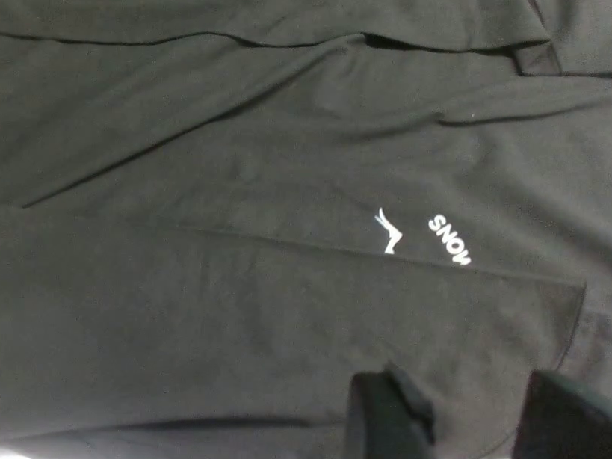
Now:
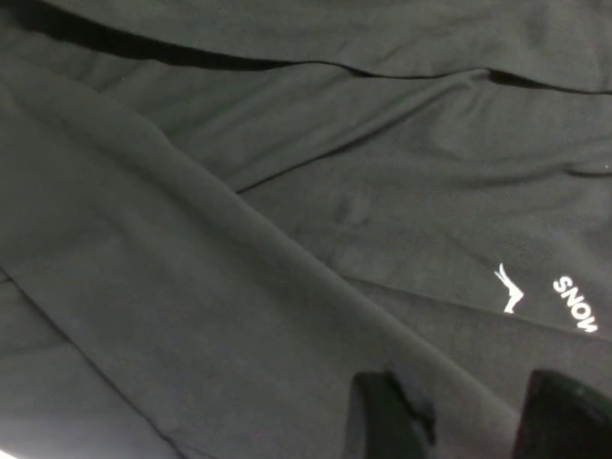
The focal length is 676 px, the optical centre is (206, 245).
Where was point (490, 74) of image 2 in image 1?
[366, 38]
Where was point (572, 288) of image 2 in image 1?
[446, 225]
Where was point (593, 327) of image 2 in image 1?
[467, 259]
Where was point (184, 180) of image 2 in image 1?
[82, 149]
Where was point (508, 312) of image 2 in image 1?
[388, 252]
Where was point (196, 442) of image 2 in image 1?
[99, 394]
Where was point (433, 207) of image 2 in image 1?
[318, 161]
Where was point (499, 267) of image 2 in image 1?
[379, 211]
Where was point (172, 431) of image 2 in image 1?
[75, 387]
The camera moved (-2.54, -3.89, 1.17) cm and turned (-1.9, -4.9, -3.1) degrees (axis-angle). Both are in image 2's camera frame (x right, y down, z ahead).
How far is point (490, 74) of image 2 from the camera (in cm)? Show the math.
In image 1: (366, 38)
Lens distortion: small
Without the rotation = (366, 38) rotated by (1.9, 4.9, 3.1) degrees = (443, 19)
Disparity in y = 19 - 74 = -55 px
Pixels from centre = 19 - 245 = -226 px
Depth = (focal length * move down - pixels from centre * move ahead) / disparity = (676 * (-3.89) - (-226) * 1.17) / (-55) = (-2629.64 - (-264.42)) / (-55) = -2365.22 / (-55) = 43.0 cm
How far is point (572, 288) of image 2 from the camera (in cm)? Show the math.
In image 1: (446, 225)
Lens distortion: small
Without the rotation = (446, 225) rotated by (1.9, 4.9, 3.1) degrees = (515, 217)
Disparity in y = 217 - 288 = -71 px
Pixels from centre = 217 - 245 = -28 px
Depth = (focal length * move down - pixels from centre * move ahead) / disparity = (676 * (-3.89) - (-28) * 1.17) / (-71) = (-2629.64 - (-32.76)) / (-71) = -2596.88 / (-71) = 36.6 cm
